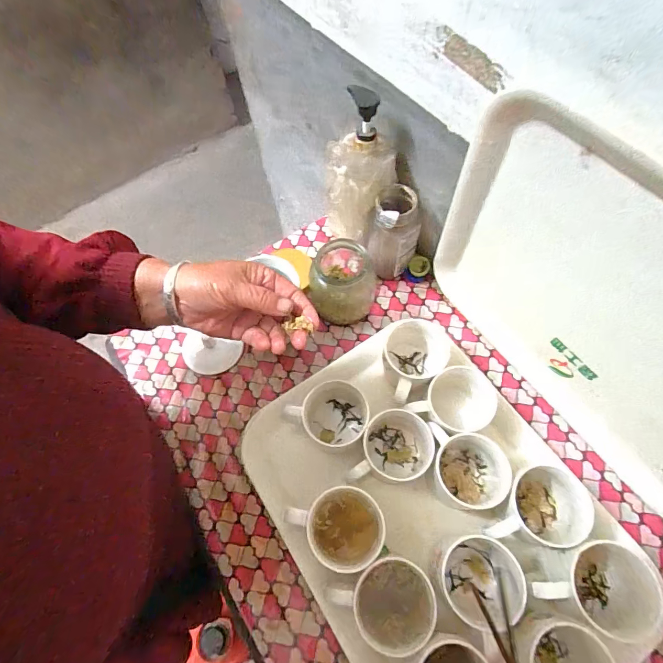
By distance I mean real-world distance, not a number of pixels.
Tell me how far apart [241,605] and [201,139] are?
176.1 cm

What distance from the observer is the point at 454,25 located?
1.078ft

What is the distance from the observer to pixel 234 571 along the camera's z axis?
0.429 metres

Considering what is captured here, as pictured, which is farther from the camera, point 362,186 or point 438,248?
point 438,248

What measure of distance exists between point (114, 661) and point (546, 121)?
2.206 feet

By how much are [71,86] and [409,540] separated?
5.986 feet

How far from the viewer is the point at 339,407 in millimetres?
493

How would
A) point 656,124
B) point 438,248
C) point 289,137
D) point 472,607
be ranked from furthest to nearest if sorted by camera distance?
point 289,137 → point 438,248 → point 472,607 → point 656,124

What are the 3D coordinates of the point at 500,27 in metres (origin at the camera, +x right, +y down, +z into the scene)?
(0.134, -0.240, 0.297)

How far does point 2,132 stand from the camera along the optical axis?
1314 mm

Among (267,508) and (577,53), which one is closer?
(577,53)

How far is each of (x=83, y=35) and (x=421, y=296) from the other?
154.7 cm

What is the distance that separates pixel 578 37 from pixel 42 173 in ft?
5.920

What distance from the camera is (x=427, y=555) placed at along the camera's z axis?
1.393 ft

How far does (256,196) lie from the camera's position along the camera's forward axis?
1.587m

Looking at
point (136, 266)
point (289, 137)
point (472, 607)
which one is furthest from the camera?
point (289, 137)

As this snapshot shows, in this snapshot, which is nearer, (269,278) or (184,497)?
(269,278)

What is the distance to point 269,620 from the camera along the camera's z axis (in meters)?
0.409

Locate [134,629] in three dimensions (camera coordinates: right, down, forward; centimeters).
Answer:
(-22.3, 33.8, 42.5)

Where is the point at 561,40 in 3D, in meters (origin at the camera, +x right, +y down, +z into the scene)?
(0.163, -0.207, 0.266)

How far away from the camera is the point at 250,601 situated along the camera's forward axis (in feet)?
1.365

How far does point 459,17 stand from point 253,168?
1396 mm

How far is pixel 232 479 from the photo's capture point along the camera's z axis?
1.546ft
